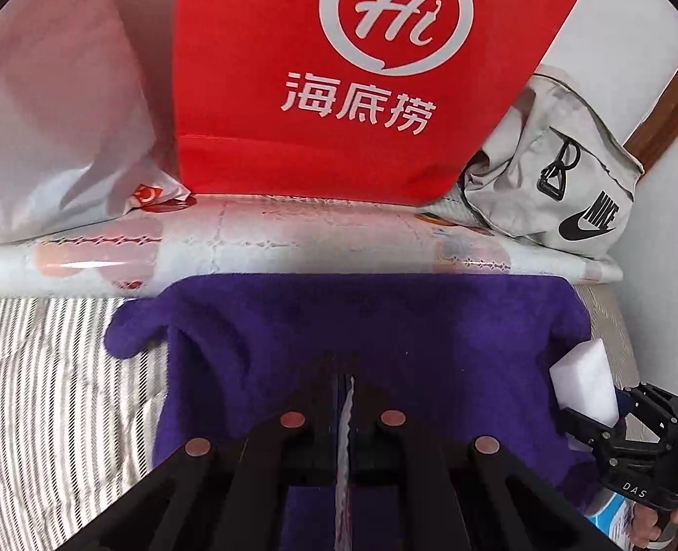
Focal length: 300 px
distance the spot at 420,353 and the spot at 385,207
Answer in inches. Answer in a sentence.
It comes to 4.8 inches.
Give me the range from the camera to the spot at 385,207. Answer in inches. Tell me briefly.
About 9.7 inches.
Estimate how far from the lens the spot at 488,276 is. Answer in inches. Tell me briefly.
8.0 inches.
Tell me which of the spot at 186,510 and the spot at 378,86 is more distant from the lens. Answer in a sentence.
The spot at 378,86 is the more distant one.
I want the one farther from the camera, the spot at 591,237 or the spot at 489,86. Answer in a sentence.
It's the spot at 591,237.
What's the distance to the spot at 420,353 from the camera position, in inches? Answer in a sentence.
It's roughly 7.4 inches from the lens.
